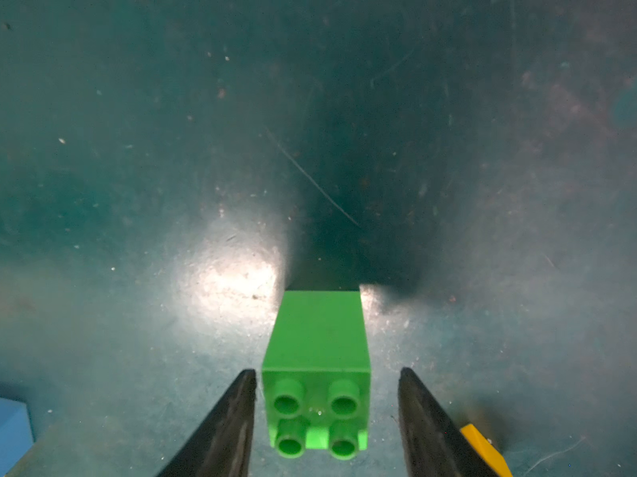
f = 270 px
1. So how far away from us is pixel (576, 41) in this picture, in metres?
Roughly 0.081 m.
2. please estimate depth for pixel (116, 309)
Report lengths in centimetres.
Roughly 12.3 cm.
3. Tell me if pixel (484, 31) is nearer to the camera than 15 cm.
Yes.
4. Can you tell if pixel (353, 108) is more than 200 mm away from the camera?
No.
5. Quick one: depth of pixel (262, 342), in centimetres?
Roughly 12.5 cm.
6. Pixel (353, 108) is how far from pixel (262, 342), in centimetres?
Roughly 10.1 cm.
